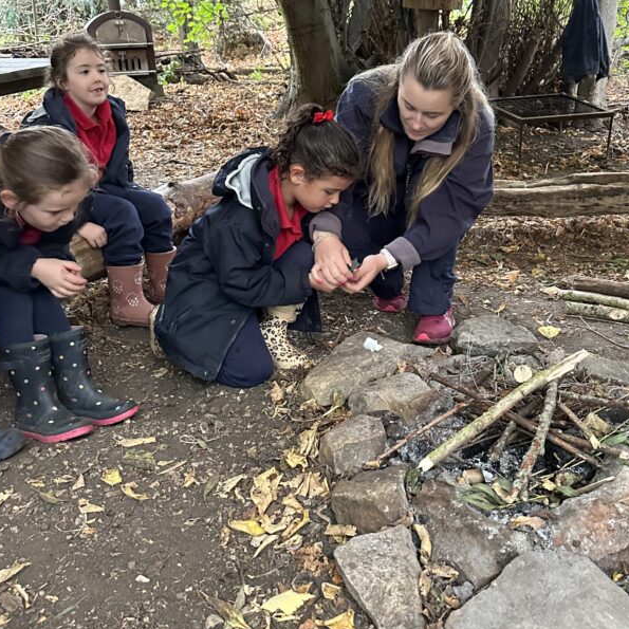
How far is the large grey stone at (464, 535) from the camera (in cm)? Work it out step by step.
Edges: (413, 499), (509, 562)
Real size ≈ 29.2 cm
Apparent size = √((509 − 413)² + (562 − 499)²) = 115 px
Focal length ≈ 690 px
Distance from the camera = focal length × real size / apparent size = 690 × 29.2 / 115 = 175.2 cm
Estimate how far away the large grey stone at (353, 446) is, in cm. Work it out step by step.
Edges: (321, 463), (382, 423)
Real size ≈ 22.0 cm
Apparent size = √((382 − 321)² + (463 − 423)²) = 73 px
Distance from the camera = focal length × real size / apparent size = 690 × 22.0 / 73 = 207.9 cm
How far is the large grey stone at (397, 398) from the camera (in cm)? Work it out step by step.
Edges: (353, 414), (436, 387)
Real size ≈ 28.7 cm
Apparent size = √((436 − 353)² + (414 − 387)²) = 87 px
Distance from the camera = focal length × real size / apparent size = 690 × 28.7 / 87 = 227.6 cm
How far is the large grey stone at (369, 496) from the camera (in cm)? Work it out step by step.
Edges: (330, 500), (408, 500)
Real size ≈ 21.0 cm
Apparent size = 408 − 330 = 78 px
Distance from the camera = focal length × real size / apparent size = 690 × 21.0 / 78 = 185.8 cm
